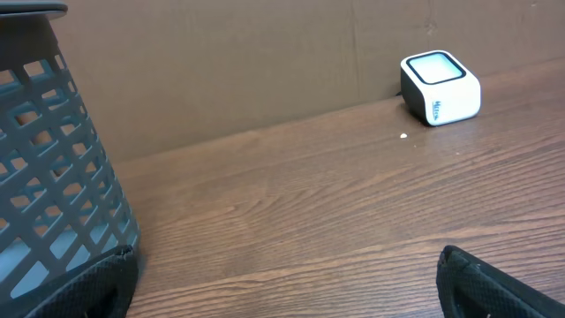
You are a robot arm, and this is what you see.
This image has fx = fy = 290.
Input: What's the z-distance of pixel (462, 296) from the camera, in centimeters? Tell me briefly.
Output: 7.6cm from the camera.
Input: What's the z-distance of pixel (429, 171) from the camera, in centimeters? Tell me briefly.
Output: 37.5cm from the camera.
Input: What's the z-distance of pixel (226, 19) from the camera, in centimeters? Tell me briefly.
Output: 53.2cm from the camera.
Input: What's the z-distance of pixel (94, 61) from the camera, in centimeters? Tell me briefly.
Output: 56.6cm from the camera.
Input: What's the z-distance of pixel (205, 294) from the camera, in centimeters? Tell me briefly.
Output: 29.3cm from the camera.
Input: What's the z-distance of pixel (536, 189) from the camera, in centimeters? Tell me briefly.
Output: 31.0cm from the camera.
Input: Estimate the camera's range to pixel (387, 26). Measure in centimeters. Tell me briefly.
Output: It's about 54.1cm away.
